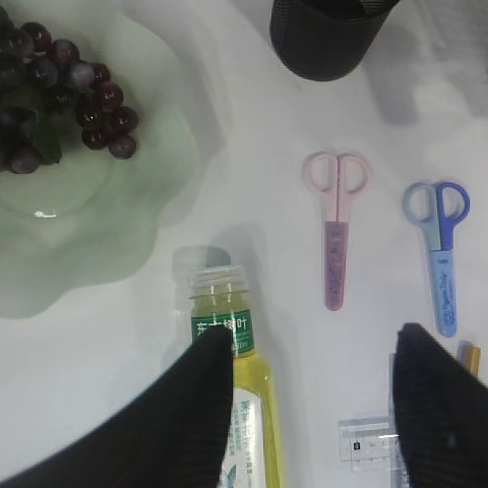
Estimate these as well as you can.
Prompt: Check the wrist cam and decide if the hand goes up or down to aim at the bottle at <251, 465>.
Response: down

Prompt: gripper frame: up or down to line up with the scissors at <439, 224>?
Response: down

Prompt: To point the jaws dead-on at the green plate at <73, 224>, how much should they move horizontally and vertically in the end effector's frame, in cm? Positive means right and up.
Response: [-17.0, -5.5]

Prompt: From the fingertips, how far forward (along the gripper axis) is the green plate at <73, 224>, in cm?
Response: 23.6

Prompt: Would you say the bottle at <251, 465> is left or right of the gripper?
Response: left

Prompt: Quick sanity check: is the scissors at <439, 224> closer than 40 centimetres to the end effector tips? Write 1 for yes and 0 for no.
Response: 1

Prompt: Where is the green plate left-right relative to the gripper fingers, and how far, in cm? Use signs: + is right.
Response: -17.0

